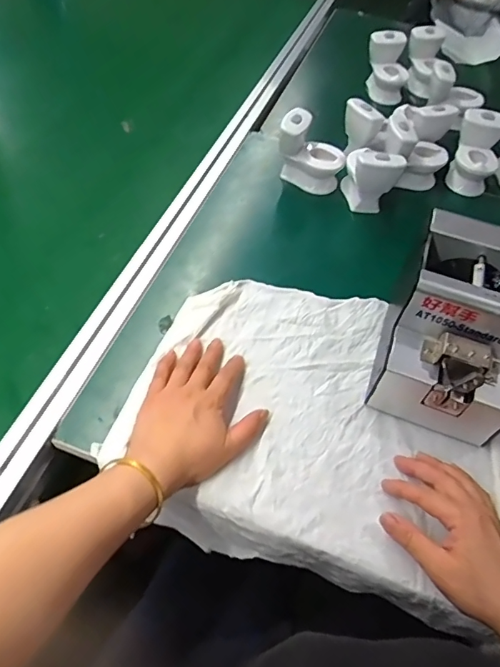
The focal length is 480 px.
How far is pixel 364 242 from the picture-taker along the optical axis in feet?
2.387

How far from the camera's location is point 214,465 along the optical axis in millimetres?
462

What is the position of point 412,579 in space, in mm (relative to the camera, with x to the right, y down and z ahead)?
(141, 213, 436)

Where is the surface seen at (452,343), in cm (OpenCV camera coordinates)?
(19.1, 0.9, 45.8)

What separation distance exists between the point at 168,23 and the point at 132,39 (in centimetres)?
22.4

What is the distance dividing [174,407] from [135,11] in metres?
1.643

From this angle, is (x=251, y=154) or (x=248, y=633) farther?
(x=251, y=154)

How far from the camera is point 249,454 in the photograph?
485 mm

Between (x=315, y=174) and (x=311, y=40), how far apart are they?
19.94 inches

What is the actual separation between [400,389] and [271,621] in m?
0.274

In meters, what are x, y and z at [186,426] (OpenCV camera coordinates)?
(-0.060, 0.087, 0.459)

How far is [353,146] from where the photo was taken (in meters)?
0.764

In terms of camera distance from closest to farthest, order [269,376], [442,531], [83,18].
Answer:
[442,531] → [269,376] → [83,18]

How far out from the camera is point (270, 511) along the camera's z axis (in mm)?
467

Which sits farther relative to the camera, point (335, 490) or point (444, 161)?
point (444, 161)

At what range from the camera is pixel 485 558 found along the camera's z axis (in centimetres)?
40.5

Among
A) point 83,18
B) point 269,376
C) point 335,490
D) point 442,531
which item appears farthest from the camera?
point 83,18

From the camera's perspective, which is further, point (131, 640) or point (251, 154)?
point (251, 154)

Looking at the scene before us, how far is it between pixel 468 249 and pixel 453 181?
1.050 ft

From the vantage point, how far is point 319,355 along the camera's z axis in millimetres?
562

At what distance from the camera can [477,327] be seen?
45.9cm

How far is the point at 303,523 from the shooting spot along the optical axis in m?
0.462

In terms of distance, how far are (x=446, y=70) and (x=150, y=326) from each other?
672 mm
